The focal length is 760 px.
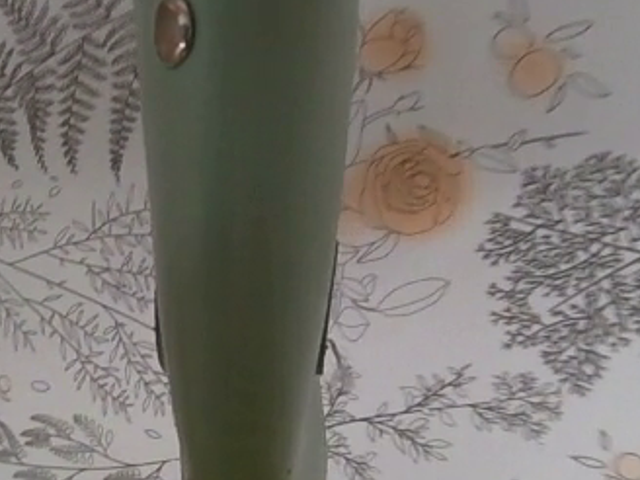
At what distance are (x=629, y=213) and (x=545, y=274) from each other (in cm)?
2.5

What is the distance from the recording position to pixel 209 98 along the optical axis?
0.071 metres

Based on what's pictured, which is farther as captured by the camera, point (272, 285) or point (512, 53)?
point (512, 53)

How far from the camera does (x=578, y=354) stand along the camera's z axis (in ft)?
0.663

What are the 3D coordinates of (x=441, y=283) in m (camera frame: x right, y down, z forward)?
(0.033, 0.012, 0.212)

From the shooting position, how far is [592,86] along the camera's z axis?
20.0 cm

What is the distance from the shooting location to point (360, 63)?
219 millimetres

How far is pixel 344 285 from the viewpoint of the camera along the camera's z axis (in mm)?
221

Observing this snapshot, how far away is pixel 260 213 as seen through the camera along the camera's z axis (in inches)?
3.03

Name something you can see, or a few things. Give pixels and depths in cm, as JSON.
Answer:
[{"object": "card holder", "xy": [248, 172], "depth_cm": 7.4}]

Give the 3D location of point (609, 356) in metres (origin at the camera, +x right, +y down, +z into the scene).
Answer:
(0.072, 0.029, 0.200)

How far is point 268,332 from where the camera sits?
0.270 feet

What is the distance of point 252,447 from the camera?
0.279 ft

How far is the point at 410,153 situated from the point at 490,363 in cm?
6.1

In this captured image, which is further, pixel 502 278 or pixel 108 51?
pixel 108 51

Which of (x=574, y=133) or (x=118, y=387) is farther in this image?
(x=118, y=387)

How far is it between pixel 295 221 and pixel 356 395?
5.88 inches

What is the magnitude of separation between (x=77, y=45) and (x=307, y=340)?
0.650 ft
